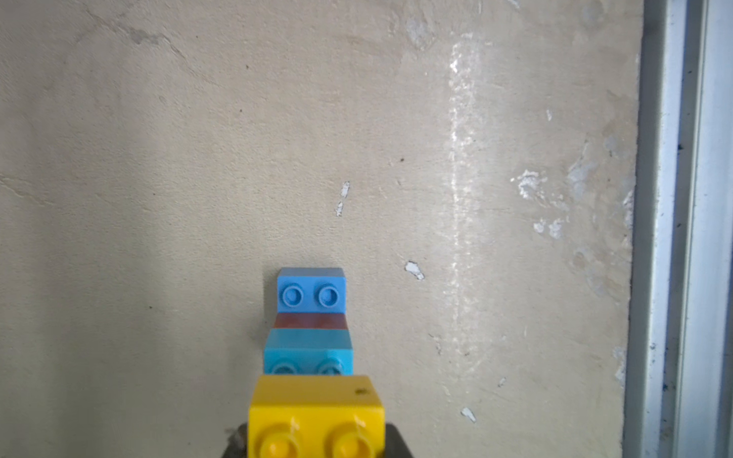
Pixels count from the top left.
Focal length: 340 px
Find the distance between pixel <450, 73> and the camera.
Approximately 0.170 metres.
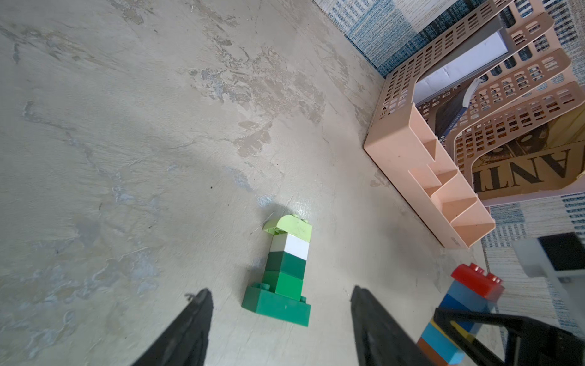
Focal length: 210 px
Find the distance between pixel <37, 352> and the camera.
Approximately 0.132 metres.
